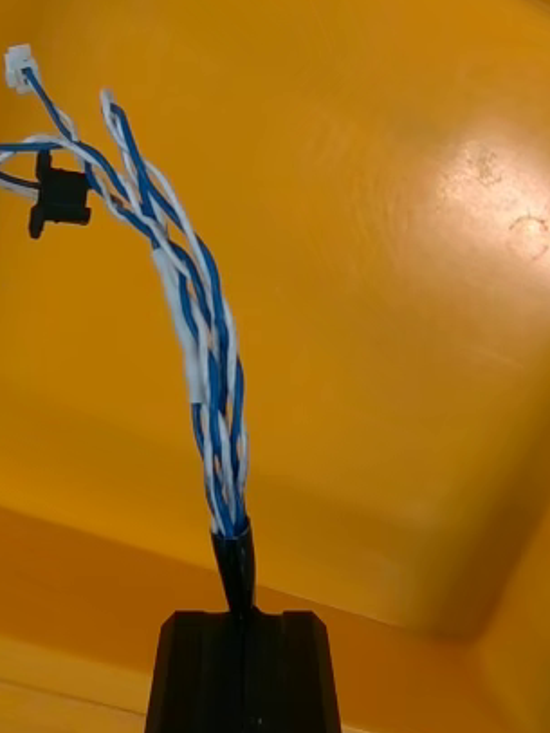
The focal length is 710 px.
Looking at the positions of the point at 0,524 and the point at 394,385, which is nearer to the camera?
the point at 0,524

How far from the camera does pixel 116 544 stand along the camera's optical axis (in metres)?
0.300

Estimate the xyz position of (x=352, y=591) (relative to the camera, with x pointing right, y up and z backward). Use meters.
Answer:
(0.034, -0.099, -0.332)

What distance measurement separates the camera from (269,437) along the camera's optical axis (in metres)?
0.299

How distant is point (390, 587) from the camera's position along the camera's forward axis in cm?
33.5

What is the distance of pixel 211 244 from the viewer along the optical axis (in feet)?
0.878

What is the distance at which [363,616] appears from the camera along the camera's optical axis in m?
0.337

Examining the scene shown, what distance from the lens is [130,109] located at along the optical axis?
0.246 m

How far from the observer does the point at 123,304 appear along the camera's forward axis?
26.9cm

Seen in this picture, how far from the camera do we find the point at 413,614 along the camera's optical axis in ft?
1.125

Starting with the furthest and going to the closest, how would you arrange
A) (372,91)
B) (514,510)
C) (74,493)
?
1. (514,510)
2. (74,493)
3. (372,91)

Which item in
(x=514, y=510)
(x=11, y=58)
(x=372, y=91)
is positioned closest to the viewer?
(x=11, y=58)

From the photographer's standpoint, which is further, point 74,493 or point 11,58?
point 74,493

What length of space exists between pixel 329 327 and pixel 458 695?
167 mm

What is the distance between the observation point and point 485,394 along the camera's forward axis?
31.3cm

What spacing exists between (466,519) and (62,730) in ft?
0.609

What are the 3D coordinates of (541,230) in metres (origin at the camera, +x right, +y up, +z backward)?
(0.110, 0.056, -0.293)

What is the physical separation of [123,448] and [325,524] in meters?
0.094

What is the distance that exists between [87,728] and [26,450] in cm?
10.0

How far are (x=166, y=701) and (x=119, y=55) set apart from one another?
215 millimetres

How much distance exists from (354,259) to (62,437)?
0.135 m

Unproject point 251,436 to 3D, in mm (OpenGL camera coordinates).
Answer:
(-10, -28, -297)

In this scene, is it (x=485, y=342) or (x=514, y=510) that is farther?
(x=514, y=510)
